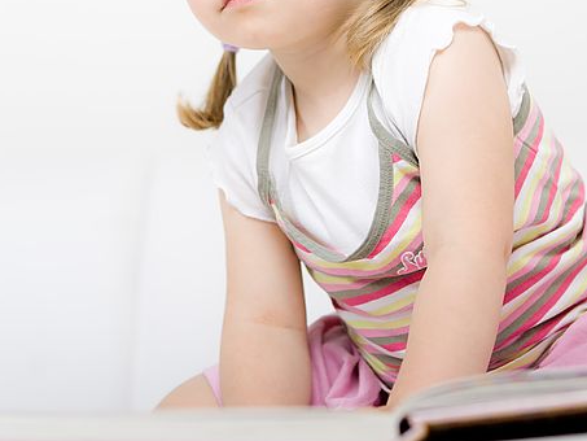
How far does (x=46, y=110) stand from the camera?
1947mm

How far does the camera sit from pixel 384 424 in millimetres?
522

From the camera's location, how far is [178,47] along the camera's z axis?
1874 mm

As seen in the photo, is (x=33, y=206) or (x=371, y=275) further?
(x=33, y=206)

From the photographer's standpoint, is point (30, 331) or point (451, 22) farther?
point (30, 331)

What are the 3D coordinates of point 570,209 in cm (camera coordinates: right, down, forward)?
(25, -1, 109)

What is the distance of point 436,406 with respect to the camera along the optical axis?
543 millimetres

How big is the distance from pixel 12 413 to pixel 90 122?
1397mm

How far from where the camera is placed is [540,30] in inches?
71.8

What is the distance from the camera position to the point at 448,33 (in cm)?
95

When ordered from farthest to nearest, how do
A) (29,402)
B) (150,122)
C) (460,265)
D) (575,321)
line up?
(150,122)
(29,402)
(575,321)
(460,265)

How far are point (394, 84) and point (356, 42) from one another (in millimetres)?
49

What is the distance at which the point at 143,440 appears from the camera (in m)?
0.55

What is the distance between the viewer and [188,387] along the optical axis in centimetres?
116

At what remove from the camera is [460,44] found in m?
0.95

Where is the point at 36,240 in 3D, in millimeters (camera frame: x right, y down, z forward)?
(-330, 25, 1602)

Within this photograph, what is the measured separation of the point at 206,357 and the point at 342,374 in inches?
13.2

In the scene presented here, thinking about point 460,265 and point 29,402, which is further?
point 29,402

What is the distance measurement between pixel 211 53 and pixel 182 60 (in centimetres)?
5

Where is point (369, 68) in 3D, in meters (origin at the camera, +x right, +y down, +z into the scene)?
(0.06, -0.13, 1.02)

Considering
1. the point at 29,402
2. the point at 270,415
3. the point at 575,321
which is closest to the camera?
the point at 270,415

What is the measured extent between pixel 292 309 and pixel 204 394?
11cm

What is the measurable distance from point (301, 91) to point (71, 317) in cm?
58
